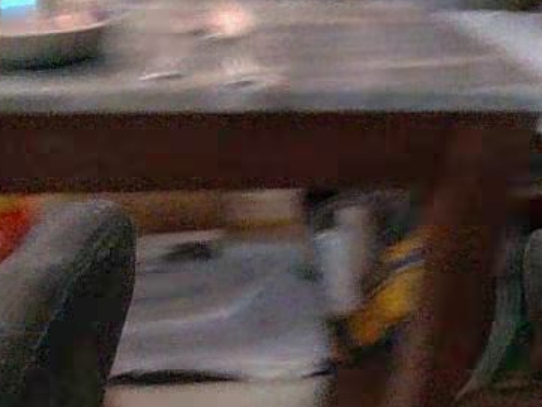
more distant of point (319, 317) / point (277, 45): point (319, 317)
range to point (443, 156): 0.49 m
closer to viewer point (62, 59) vs point (140, 367): point (62, 59)
point (203, 265)/point (63, 350) farther from lens: point (203, 265)
measured distance point (62, 59) to point (63, 350): 0.42 m
